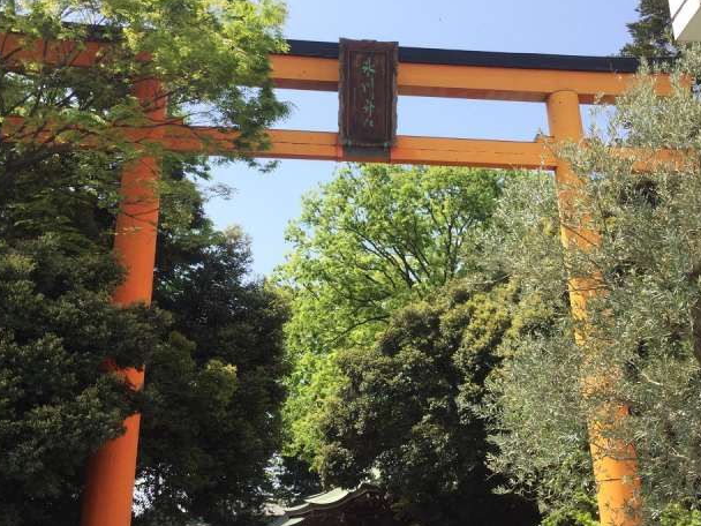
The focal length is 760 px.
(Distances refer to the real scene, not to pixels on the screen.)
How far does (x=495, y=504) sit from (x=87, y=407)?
44.4 ft

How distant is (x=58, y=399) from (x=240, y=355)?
646 centimetres

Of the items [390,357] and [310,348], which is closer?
[390,357]

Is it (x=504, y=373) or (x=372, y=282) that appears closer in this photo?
(x=504, y=373)

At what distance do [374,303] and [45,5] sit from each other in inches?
698

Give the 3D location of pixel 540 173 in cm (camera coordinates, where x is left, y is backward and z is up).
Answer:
(-242, -960, 114)

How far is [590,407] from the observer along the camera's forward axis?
799 cm

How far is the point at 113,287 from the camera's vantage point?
1164cm

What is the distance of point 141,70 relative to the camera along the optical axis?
11453 millimetres

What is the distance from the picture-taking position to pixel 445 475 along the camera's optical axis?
1896cm

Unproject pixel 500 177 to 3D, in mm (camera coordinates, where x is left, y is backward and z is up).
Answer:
(-5297, -26472, 3021)

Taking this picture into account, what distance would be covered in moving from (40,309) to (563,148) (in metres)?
7.14

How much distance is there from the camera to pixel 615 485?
433 inches

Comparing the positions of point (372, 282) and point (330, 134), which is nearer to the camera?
point (330, 134)

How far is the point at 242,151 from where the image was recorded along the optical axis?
1231 centimetres

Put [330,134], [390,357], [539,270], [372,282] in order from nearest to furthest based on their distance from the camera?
[539,270], [330,134], [390,357], [372,282]

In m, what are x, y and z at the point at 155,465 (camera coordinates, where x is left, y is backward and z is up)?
(3.72, -14.53, -3.86)

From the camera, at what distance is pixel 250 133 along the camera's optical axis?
1200 centimetres

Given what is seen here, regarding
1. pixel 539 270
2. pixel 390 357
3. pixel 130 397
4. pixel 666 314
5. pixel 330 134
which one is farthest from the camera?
pixel 390 357

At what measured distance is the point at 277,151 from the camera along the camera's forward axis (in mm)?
13083

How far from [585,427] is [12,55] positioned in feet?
31.3

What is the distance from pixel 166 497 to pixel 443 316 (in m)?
8.51

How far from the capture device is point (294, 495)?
43169 mm
